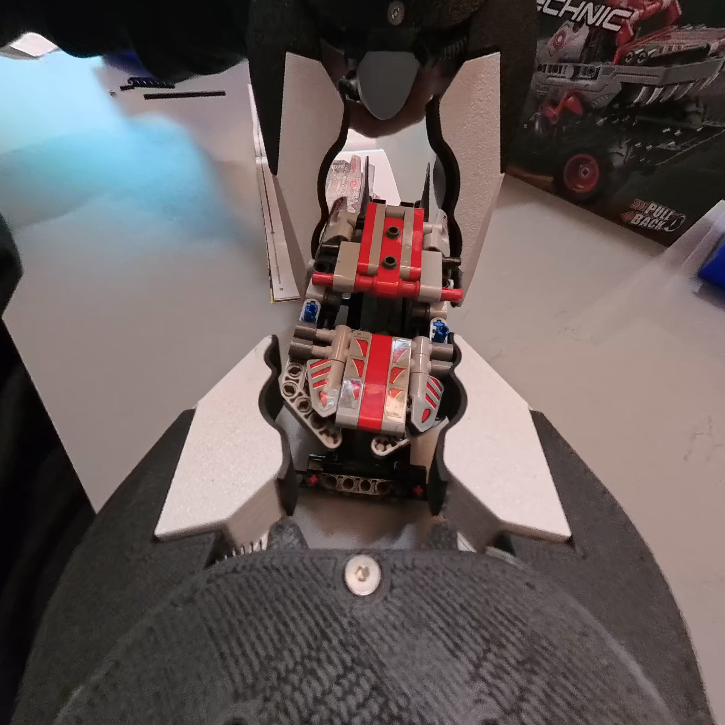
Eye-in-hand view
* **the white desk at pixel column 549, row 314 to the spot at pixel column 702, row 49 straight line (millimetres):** 196
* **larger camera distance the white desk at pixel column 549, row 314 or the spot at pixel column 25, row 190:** spot at pixel column 25, row 190
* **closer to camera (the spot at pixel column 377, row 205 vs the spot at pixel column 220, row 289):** spot at pixel column 377, row 205
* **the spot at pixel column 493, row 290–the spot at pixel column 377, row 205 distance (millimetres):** 142
